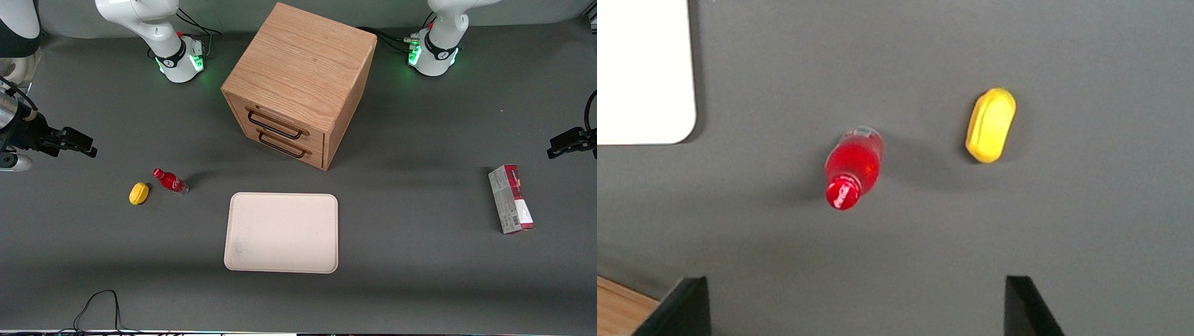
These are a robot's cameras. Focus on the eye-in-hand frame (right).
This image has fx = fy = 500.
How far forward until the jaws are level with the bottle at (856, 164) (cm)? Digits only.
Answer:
31.4
